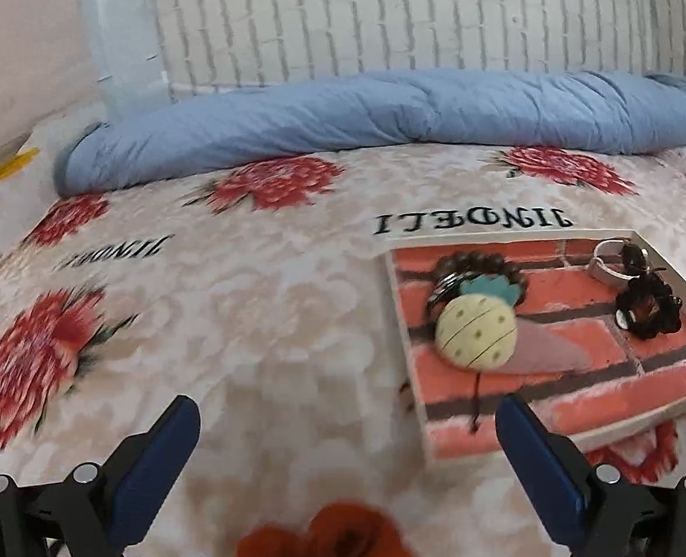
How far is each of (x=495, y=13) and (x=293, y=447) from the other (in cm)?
126.5

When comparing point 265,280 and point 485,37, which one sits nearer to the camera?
point 265,280

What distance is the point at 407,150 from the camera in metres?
0.70

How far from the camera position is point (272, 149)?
72.9cm

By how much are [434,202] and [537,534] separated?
1.407 feet

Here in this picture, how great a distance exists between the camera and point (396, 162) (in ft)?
2.09

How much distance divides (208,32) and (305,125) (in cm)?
63.2

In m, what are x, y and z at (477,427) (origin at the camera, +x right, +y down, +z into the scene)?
(0.089, 0.098, 0.213)

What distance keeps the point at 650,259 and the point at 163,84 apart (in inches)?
53.30

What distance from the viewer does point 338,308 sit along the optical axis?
0.33m

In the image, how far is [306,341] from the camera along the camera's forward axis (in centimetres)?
29.9

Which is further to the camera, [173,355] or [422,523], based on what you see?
[173,355]

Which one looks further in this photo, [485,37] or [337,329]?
[485,37]

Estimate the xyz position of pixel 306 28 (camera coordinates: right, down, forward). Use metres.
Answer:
(-0.113, -0.780, 0.923)

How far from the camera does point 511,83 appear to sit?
715 mm

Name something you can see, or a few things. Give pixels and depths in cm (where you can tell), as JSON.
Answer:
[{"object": "black tangled ornament", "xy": [647, 308], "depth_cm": 24.7}, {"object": "yellow pineapple charm", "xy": [474, 335], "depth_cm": 23.2}, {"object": "rolled blue quilt", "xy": [393, 119], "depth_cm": 70.0}, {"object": "dark bead bracelet", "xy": [486, 265]}, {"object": "white bangle", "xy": [609, 262]}]

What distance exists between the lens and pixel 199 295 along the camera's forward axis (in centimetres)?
37.0

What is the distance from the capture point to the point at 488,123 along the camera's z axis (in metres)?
0.68
